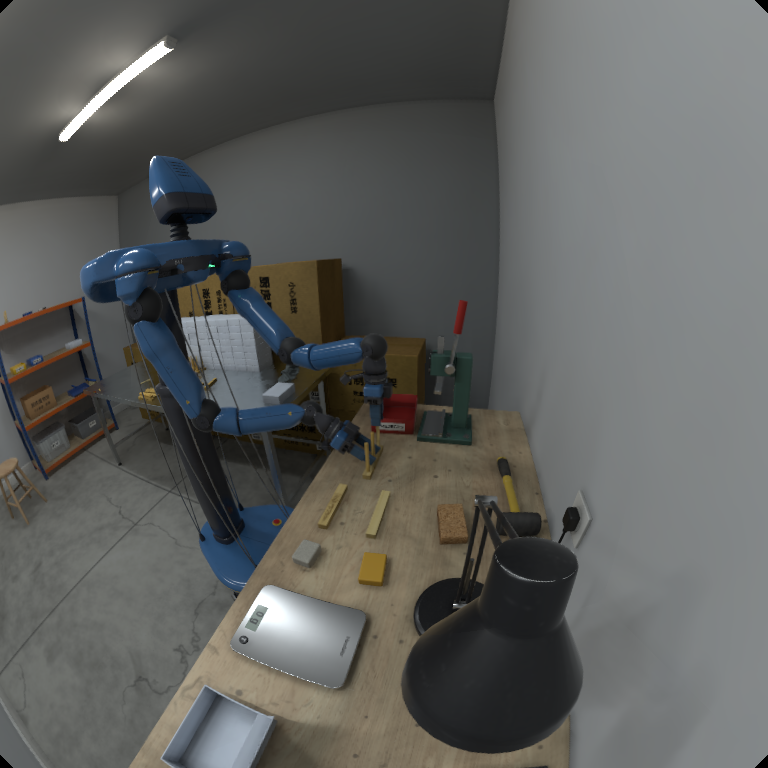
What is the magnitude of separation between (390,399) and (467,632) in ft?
3.76

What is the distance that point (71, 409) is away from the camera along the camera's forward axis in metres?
2.39

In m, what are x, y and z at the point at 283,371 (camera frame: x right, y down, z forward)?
(-0.623, -0.077, 1.929)

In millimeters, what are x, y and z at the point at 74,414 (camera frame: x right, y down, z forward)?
(-3504, 345, 2433)

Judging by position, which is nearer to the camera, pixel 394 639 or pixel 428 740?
pixel 428 740

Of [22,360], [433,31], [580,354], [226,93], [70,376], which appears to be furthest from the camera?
[70,376]

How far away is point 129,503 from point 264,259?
2252 mm

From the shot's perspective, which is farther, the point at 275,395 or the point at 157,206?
the point at 275,395

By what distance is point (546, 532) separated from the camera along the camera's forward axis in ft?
2.14

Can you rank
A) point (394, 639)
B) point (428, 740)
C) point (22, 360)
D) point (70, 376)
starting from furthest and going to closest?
1. point (70, 376)
2. point (22, 360)
3. point (394, 639)
4. point (428, 740)

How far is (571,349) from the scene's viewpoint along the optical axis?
666 millimetres

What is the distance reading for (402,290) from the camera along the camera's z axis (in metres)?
2.33

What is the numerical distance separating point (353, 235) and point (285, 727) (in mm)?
2567

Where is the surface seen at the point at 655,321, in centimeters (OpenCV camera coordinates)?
(36.1, -8.3, 31.5)

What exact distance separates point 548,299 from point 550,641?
0.94 metres

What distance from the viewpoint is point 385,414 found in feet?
4.07

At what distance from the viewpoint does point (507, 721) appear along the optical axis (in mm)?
98

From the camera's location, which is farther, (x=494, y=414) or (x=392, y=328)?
(x=392, y=328)

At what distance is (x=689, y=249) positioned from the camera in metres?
0.22

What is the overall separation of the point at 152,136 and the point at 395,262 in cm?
229.8

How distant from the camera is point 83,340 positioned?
2.51 m

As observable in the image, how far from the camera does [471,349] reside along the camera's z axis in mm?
2374

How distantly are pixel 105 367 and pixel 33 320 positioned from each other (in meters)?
1.16
